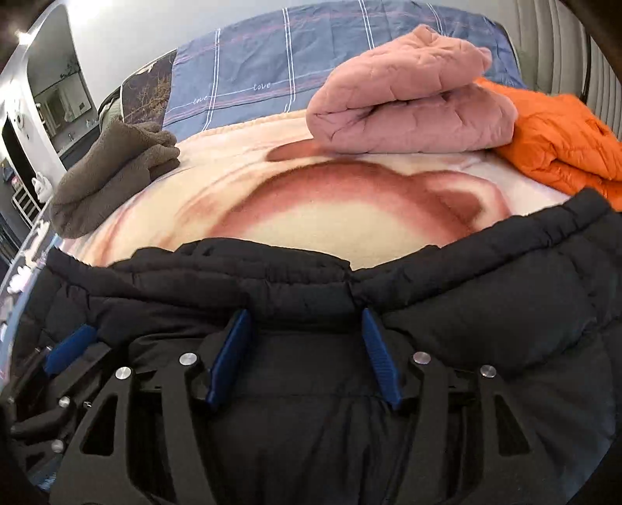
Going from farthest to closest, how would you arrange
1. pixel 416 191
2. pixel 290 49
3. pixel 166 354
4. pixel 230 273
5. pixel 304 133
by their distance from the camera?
pixel 290 49, pixel 304 133, pixel 416 191, pixel 230 273, pixel 166 354

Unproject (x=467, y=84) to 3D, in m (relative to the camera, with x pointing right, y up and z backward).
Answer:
(0.158, 0.167, -0.151)

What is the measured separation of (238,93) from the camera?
2.351 feet

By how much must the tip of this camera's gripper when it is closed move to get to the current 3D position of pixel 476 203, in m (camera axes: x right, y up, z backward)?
(0.131, 0.075, -0.021)

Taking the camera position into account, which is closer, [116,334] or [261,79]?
[116,334]

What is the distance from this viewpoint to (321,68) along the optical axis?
0.660 metres

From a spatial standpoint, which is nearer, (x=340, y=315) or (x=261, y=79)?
(x=340, y=315)

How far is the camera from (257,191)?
21.5 centimetres

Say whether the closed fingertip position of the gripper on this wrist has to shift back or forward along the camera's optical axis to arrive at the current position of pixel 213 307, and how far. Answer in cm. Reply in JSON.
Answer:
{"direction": "back", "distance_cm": 2.4}

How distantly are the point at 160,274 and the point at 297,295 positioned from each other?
7.1 centimetres

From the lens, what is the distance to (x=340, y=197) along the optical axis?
18.6 cm

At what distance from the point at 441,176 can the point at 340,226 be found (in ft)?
0.342

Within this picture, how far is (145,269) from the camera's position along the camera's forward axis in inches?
4.36

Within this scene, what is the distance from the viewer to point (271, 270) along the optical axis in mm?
120

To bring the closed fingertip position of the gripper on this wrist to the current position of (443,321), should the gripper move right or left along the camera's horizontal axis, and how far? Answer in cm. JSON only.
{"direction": "right", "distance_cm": 6.0}

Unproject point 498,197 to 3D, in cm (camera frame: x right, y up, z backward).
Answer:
(16.0, 4.7, -14.9)

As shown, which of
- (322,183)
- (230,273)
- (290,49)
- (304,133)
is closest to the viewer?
(230,273)

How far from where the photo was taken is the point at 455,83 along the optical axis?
150 millimetres

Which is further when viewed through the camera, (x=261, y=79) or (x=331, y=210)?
(x=261, y=79)

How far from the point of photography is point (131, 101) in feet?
2.641

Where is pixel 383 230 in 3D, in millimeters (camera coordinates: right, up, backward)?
(51, 15, -156)

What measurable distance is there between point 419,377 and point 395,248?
9.4 cm

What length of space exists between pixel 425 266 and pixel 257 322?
87mm

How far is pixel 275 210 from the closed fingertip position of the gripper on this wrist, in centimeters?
9.9

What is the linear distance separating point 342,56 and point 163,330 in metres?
0.934

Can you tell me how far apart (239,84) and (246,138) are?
431 millimetres

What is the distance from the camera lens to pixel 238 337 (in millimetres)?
97
